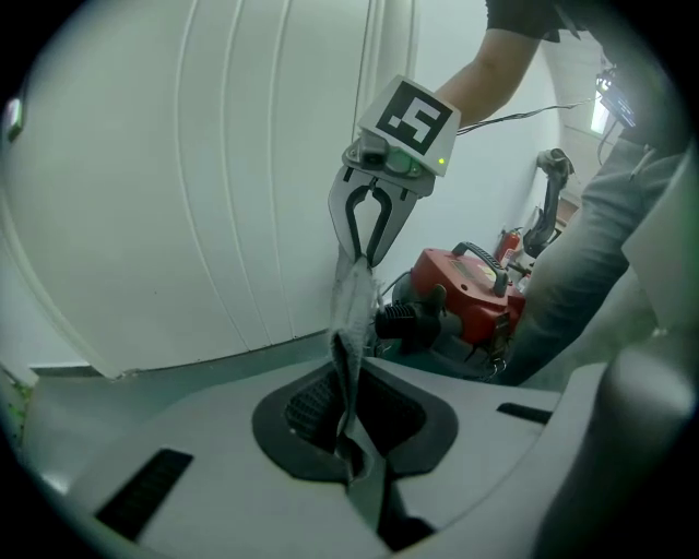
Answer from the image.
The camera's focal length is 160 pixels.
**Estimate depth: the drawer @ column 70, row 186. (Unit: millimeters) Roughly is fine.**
No drawer in view, so I can't say.

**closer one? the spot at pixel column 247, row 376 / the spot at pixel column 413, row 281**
the spot at pixel column 413, row 281

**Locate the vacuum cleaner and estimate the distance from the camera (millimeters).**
column 471, row 292, 232 millimeters

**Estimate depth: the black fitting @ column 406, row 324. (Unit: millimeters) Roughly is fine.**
approx. 235 millimeters

